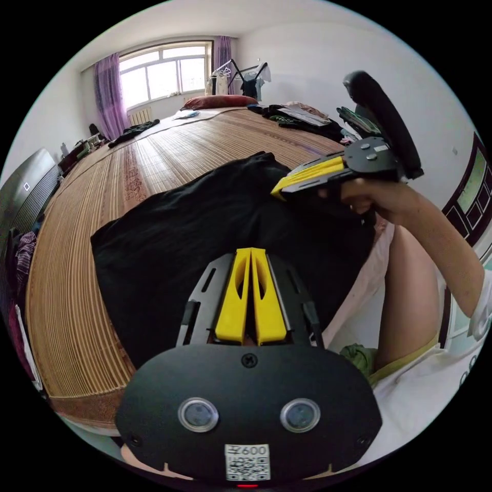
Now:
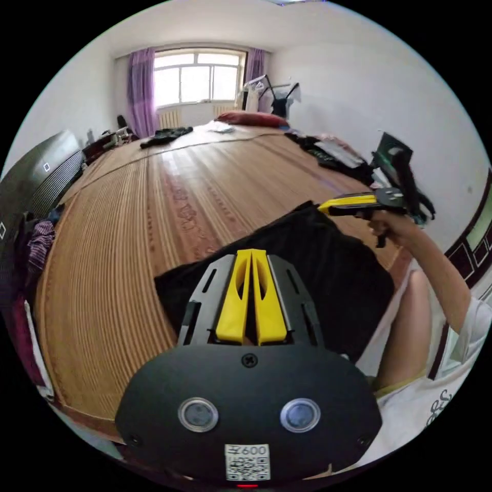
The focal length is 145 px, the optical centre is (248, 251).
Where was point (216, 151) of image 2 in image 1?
[178, 134]
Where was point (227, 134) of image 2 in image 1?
[190, 118]
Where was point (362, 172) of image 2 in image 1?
[331, 130]
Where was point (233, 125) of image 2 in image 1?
[198, 110]
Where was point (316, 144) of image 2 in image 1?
[278, 110]
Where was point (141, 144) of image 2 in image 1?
[109, 144]
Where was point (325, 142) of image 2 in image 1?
[288, 108]
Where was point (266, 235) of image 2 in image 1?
[203, 183]
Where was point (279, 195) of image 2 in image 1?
[230, 153]
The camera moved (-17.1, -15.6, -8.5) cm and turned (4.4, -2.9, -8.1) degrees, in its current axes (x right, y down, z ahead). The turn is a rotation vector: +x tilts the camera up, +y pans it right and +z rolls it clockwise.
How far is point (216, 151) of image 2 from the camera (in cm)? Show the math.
In image 1: (178, 134)
Lens distortion: too large to triangulate
Estimated depth ≈ 121.4 cm
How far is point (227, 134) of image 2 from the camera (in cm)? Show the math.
In image 1: (190, 118)
Lens distortion: too large to triangulate
Estimated depth ≈ 168.4 cm
